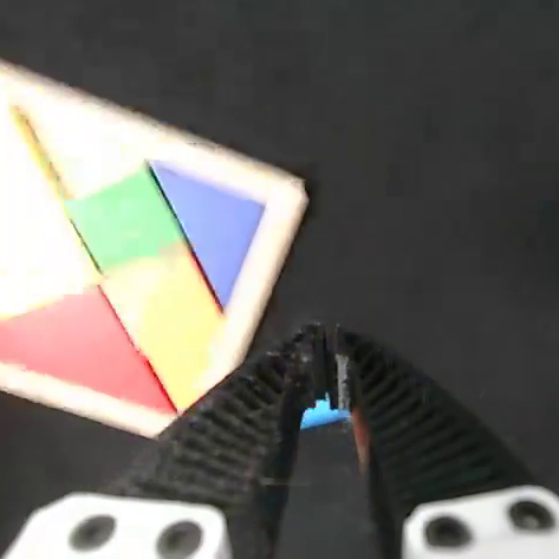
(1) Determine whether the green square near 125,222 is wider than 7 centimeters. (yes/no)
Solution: no
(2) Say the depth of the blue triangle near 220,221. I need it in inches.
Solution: Maybe 8.0 inches.
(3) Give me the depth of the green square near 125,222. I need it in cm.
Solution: Roughly 20.3 centimeters from the viewpoint.
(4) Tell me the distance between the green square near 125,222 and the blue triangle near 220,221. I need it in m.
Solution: About 0.035 meters.
